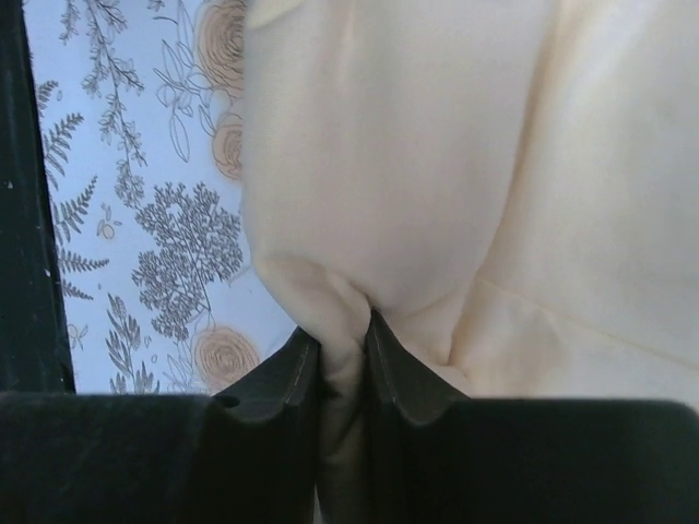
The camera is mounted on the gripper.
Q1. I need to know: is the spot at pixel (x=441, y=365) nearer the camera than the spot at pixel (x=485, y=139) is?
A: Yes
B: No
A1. B

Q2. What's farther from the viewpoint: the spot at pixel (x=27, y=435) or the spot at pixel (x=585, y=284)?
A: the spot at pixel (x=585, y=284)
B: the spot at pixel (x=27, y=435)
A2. A

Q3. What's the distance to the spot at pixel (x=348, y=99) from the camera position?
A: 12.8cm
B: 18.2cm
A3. A

